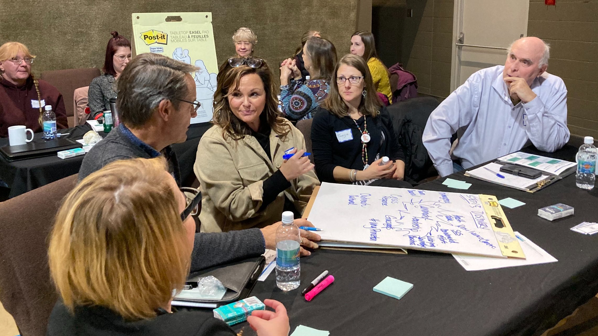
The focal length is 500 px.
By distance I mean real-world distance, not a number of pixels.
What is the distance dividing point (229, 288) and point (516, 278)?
82cm

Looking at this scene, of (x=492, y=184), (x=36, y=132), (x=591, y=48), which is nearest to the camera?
(x=492, y=184)

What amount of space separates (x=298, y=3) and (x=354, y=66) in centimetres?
427

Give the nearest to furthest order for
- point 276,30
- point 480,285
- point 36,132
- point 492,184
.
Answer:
point 480,285, point 492,184, point 36,132, point 276,30

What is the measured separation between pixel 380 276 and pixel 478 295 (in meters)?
0.27

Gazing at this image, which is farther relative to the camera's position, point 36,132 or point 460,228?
point 36,132

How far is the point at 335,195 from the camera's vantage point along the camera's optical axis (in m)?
1.96

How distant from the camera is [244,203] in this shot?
6.77ft

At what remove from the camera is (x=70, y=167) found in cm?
298

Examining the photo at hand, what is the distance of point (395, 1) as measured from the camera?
8221 millimetres

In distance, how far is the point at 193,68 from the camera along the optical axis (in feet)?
6.13

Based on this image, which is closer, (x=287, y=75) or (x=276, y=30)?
(x=287, y=75)

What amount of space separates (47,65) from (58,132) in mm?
2368

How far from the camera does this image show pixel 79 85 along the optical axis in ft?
17.6

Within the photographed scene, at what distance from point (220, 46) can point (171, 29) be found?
7.04 feet

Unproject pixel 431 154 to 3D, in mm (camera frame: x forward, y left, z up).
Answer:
(2825, -754, 76)

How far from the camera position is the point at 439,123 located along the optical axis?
9.35 feet

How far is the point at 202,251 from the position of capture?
1466 mm

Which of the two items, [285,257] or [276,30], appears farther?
[276,30]

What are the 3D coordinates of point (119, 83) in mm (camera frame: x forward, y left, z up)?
(1763, 632, 297)

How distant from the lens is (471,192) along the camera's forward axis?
2114 mm

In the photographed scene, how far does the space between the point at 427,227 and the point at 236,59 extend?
3.91 feet

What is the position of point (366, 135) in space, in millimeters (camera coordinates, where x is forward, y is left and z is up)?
(2788, -376, 181)
